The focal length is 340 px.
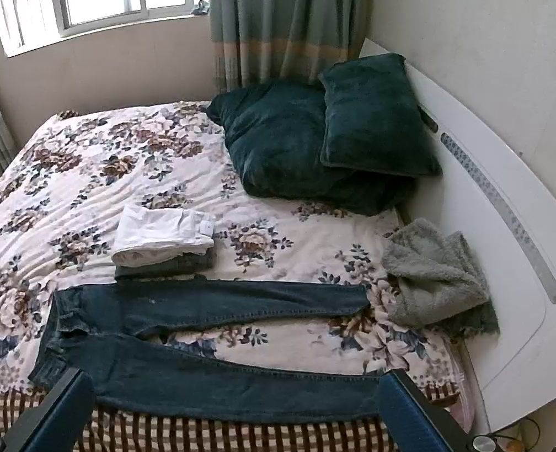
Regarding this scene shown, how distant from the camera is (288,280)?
1.028 meters

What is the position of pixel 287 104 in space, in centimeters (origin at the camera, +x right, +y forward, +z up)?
(4.8, 139.5, 52.1)

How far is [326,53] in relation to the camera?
1938mm

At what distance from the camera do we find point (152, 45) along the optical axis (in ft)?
6.169

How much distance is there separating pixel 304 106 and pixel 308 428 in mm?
1172

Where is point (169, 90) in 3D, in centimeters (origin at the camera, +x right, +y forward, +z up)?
(-70.2, 211.7, 94.6)

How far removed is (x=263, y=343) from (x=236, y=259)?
1.001ft

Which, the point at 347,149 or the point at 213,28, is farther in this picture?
the point at 213,28

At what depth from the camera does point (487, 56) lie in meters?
0.894

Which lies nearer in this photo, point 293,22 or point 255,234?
point 255,234

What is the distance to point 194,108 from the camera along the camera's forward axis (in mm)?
1861

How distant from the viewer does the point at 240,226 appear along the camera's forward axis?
1.181 metres

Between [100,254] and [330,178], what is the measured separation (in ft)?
2.808

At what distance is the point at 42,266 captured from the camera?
3.136ft

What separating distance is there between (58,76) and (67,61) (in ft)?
0.460

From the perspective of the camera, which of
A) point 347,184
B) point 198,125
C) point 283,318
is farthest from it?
point 198,125

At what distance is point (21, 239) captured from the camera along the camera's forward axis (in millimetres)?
1037

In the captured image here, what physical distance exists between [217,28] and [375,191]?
1.367m

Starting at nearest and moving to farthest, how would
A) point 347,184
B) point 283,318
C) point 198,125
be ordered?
point 283,318
point 347,184
point 198,125

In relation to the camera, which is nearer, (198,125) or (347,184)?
(347,184)

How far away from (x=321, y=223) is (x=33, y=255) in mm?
1057

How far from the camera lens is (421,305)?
0.925 meters

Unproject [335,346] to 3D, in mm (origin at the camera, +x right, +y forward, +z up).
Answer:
(161, 871, -318)
